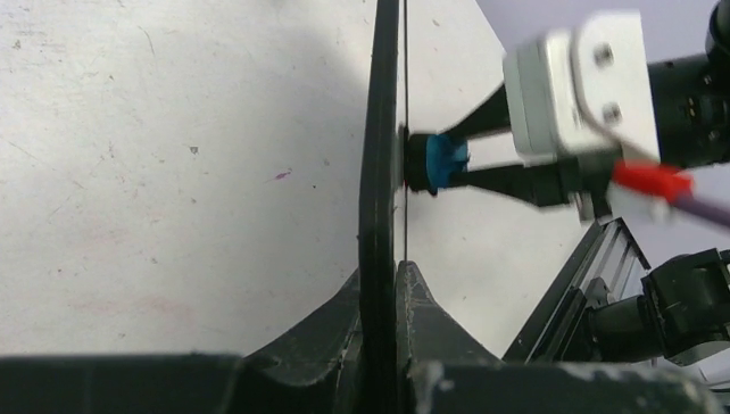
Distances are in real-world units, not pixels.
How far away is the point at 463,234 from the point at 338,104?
15.2 centimetres

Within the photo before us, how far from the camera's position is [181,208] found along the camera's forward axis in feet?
0.833

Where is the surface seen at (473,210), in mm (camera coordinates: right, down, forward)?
(101, 4, 448)

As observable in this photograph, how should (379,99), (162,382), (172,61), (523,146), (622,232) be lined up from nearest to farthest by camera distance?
(162,382)
(379,99)
(523,146)
(172,61)
(622,232)

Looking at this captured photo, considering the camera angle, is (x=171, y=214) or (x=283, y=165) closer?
(x=171, y=214)

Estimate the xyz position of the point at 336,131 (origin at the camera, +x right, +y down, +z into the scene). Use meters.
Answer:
(-0.020, -0.055, 0.364)

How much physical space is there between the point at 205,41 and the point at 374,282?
10.90 inches

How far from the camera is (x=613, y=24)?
0.159m

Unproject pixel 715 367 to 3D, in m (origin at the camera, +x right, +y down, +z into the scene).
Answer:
(0.539, 0.247, 0.700)

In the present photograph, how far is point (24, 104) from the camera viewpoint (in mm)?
226

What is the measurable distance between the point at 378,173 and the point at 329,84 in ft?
1.021

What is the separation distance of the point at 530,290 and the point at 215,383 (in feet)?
1.511

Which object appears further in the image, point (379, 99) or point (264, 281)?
point (264, 281)

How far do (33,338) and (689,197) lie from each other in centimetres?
23.0

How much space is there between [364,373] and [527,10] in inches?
29.17

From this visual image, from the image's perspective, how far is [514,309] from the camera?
0.423m

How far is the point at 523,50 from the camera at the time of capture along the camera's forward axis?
0.167m

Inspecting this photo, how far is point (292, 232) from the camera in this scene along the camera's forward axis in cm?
29.5

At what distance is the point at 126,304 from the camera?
0.217 m

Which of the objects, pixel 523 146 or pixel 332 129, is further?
pixel 332 129

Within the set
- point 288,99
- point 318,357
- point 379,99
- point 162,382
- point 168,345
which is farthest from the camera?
point 288,99

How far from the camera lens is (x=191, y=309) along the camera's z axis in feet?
0.770

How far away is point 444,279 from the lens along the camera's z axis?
0.374 m
